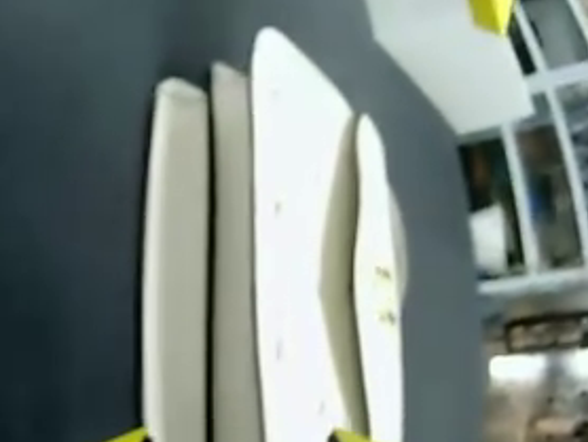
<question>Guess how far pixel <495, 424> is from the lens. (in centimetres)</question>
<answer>Around 339 centimetres</answer>
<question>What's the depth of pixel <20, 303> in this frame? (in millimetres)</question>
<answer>Around 125 millimetres</answer>
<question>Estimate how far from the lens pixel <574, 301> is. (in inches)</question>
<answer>Around 93 inches</answer>
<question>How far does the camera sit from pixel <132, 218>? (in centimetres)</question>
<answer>Around 17 centimetres</answer>
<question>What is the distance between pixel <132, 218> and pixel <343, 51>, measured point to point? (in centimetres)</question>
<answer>Around 30 centimetres</answer>
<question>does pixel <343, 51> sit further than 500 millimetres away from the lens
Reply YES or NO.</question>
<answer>NO</answer>
